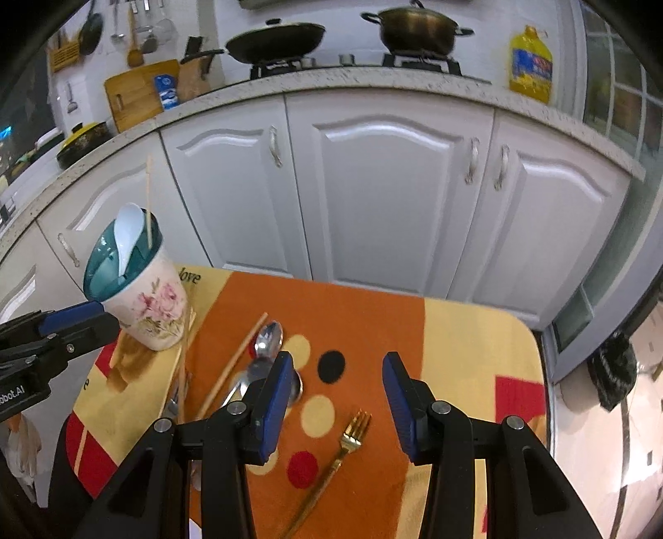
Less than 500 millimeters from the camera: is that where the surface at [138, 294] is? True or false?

True.

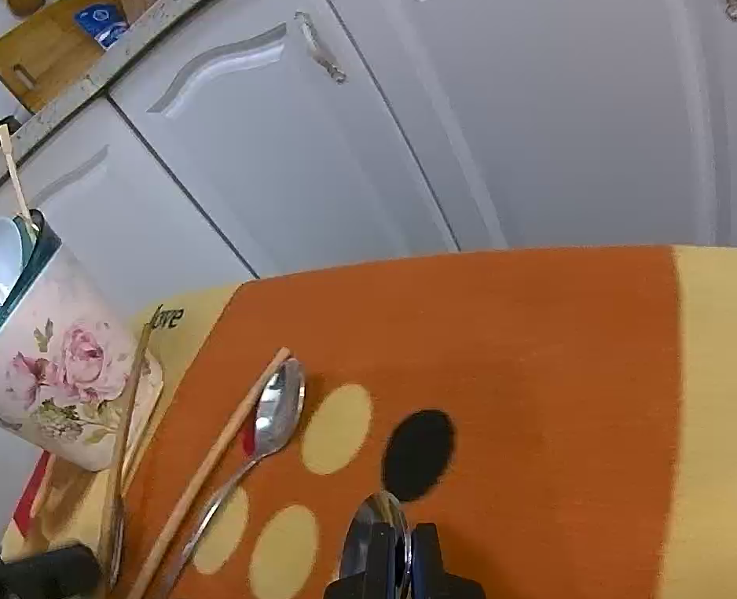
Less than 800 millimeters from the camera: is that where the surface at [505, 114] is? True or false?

True.

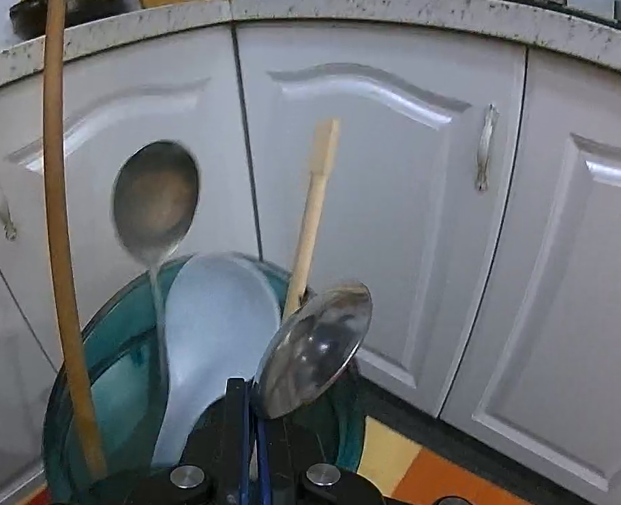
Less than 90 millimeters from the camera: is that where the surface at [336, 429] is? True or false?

False.

